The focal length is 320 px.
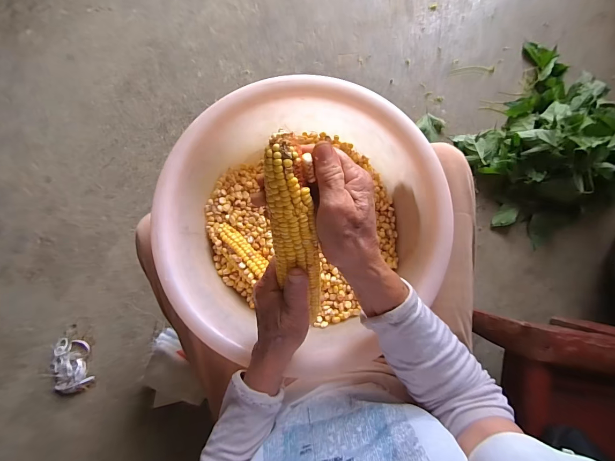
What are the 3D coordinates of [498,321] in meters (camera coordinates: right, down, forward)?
(0.316, 0.151, 0.528)

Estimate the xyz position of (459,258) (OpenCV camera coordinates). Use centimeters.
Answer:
(19.9, 3.7, 41.7)

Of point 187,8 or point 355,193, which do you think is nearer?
point 355,193

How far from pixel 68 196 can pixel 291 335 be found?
83.1cm

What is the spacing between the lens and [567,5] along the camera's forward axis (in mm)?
824

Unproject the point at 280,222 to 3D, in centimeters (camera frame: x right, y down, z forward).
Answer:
(-2.3, -0.7, 27.1)

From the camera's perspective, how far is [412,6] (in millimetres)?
851

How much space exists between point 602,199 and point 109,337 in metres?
1.21

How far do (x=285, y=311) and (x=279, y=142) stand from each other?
6.29 inches

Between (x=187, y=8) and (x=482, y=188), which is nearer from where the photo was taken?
(x=482, y=188)

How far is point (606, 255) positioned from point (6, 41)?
164.6 centimetres

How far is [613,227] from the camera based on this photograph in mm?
721

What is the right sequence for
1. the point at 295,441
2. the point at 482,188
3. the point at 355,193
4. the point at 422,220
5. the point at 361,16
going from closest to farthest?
the point at 355,193 < the point at 295,441 < the point at 422,220 < the point at 482,188 < the point at 361,16

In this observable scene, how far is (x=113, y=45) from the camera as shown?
2.865 ft

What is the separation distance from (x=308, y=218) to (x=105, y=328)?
79.2 cm

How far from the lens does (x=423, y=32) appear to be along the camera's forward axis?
2.755 feet

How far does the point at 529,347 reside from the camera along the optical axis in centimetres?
46.1

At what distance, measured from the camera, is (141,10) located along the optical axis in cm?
87.9

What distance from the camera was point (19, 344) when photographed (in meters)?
0.83

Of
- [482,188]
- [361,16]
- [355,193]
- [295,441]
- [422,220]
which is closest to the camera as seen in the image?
[355,193]

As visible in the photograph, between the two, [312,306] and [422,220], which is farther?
[422,220]

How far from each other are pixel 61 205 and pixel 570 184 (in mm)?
1227

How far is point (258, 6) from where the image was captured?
87.5 cm
